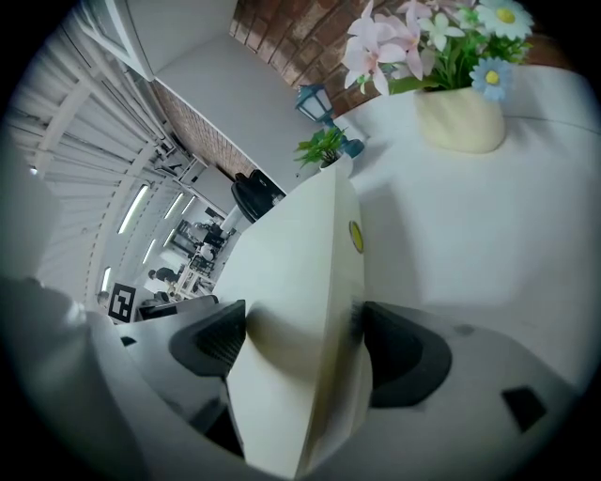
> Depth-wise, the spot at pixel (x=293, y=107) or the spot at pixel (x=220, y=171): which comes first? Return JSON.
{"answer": "spot at pixel (x=293, y=107)"}
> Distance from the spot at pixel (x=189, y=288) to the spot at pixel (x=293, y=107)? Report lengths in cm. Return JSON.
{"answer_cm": 329}
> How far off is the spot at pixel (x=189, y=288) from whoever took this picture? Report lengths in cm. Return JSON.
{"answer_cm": 230}
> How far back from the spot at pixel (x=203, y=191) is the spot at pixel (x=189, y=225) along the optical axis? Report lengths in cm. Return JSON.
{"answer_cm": 152}
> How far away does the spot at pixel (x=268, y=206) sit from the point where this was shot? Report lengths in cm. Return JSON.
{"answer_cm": 73}
